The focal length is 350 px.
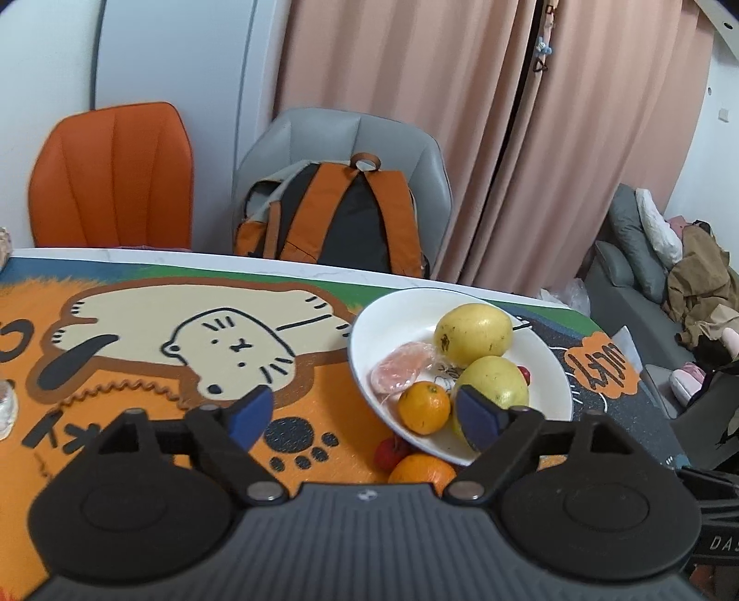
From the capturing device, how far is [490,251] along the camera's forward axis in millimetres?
1624

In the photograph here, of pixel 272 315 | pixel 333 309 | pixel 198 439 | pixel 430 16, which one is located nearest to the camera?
pixel 198 439

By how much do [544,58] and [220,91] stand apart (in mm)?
1295

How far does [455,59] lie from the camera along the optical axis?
1.082 meters

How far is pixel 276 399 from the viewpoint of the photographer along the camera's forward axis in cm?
25.4

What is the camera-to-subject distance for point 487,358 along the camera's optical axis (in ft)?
0.810

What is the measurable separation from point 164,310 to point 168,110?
0.707m

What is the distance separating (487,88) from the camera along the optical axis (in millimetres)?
1140

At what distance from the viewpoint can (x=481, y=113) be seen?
1208 millimetres

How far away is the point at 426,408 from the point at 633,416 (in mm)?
295

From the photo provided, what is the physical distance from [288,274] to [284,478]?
24.8cm

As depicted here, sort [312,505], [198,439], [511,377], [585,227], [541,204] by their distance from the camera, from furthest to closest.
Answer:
1. [585,227]
2. [541,204]
3. [511,377]
4. [198,439]
5. [312,505]

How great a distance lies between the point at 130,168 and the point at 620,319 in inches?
84.01

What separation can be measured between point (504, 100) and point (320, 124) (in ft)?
3.097

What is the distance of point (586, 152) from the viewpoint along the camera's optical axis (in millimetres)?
1338

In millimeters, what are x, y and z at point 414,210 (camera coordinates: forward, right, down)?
(688, 100, -202)

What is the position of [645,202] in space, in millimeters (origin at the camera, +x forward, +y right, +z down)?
(1488, 1680, -633)

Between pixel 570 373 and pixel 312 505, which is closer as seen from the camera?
pixel 312 505

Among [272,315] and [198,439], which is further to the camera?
[272,315]

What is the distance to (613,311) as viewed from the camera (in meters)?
1.510

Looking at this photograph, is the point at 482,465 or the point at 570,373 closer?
the point at 482,465

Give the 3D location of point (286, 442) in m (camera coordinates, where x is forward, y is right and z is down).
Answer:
(0.226, -0.056, 0.095)

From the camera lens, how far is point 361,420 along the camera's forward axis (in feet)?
0.838
